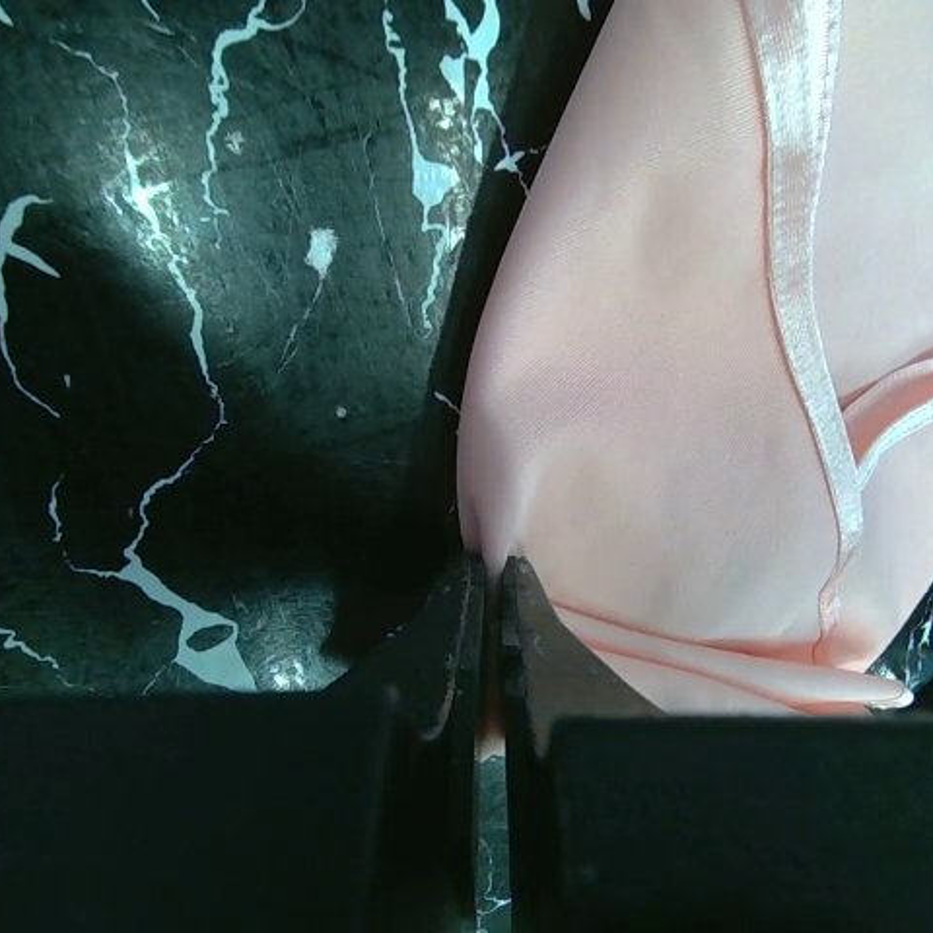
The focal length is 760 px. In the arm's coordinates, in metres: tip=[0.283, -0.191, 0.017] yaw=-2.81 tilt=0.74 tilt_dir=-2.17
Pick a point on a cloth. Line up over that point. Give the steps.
Cloth: pixel (805, 290)
Where the gripper would land: (498, 571)
Error right in the picture ~ 0.084 m
Error up in the picture ~ 0.046 m
Picture right, in the arm's axes = (cos(yaw), sin(yaw)) = (cos(-2.81), sin(-2.81)) = (-0.946, -0.326)
Picture up, in the arm's axes = (-sin(yaw), cos(yaw)) = (0.326, -0.946)
Move = error right * picture right + error up * picture up = 0.084 * (-0.946, -0.326) + 0.046 * (0.326, -0.946) = (-0.064, -0.071) m
Goal = tip + move = (0.283, -0.191) + (-0.064, -0.071) = (0.219, -0.262) m
Distance to move = sqrt((-0.064)**2 + (-0.071)**2) = 0.096 m
Lined up before the move (within 0.02 m)? 0.096 >= 0.02, so no
